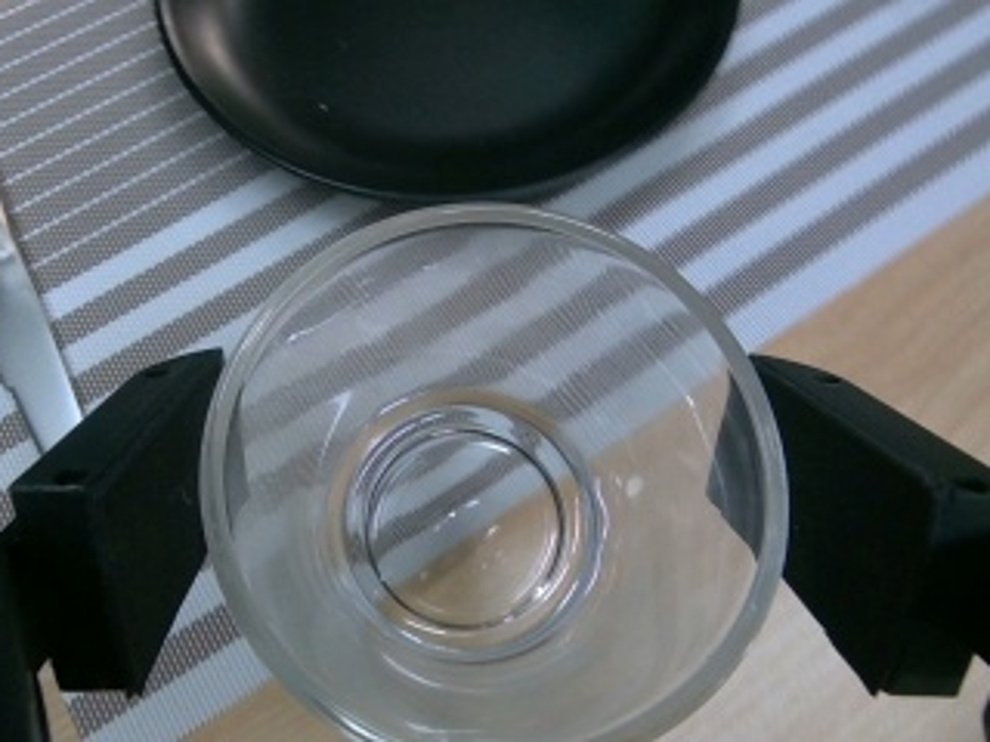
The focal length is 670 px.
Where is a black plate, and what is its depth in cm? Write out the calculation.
Pixel: (416, 100)
Edge pixels: (199, 100), (688, 100)
Apparent span = 688 - 199 = 489 px
Physical span ≈ 16.4 cm
Distance from the camera = focal length × physical span / apparent span = 670 × 16.4 / 489 = 22.5 cm
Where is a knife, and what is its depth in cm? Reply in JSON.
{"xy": [20, 332], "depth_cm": 22.6}
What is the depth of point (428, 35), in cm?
25.3
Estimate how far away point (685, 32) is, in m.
0.236
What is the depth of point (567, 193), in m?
0.239
